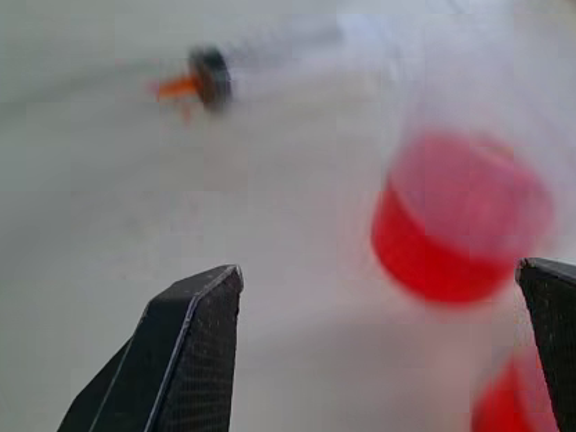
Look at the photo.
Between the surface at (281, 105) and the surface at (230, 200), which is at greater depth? surface at (281, 105)
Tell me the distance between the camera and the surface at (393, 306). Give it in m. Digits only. 0.26
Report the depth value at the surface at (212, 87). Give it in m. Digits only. 0.32
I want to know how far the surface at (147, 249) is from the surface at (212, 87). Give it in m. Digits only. 0.11
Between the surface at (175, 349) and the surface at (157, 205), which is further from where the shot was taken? surface at (157, 205)
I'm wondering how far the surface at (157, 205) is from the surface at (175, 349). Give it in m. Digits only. 0.23
